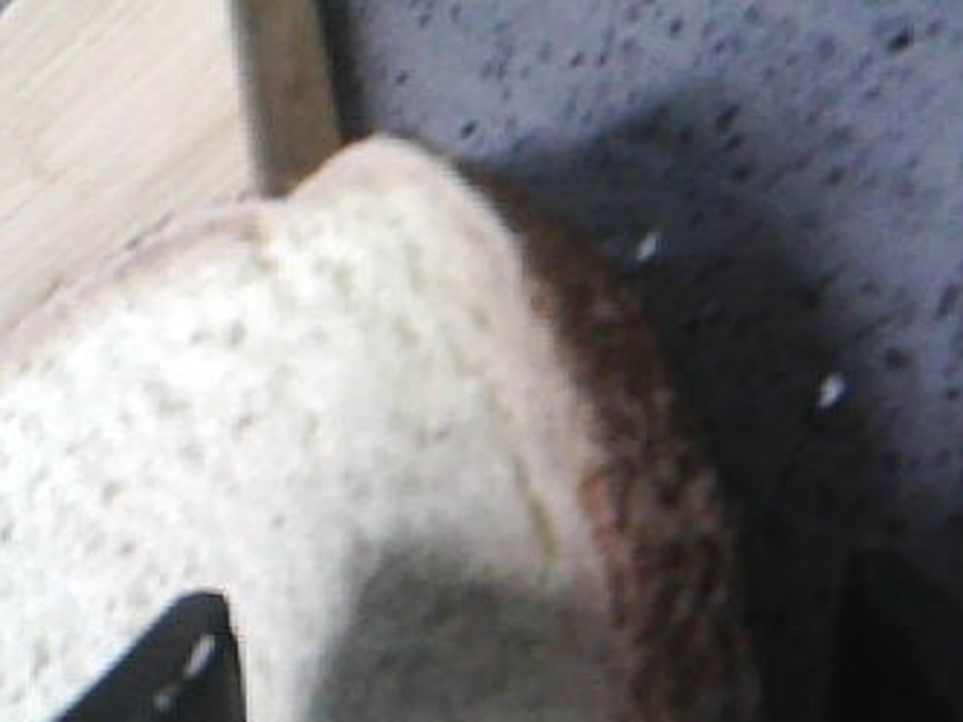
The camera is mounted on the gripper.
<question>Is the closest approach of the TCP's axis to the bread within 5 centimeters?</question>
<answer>Yep.</answer>
